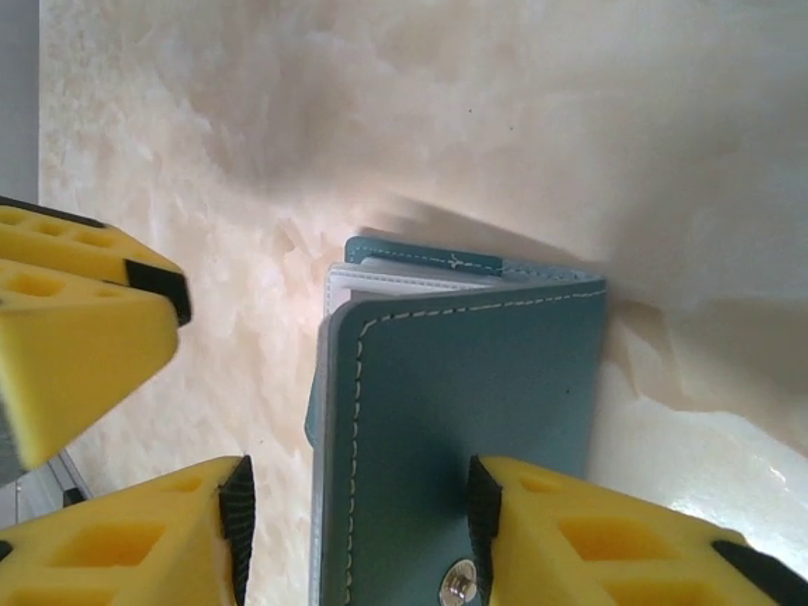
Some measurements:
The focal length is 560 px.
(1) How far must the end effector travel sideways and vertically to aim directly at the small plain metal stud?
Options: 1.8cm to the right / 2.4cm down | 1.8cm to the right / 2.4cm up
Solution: 1.8cm to the right / 2.4cm down
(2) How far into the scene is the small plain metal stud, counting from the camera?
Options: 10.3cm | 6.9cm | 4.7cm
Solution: 10.3cm
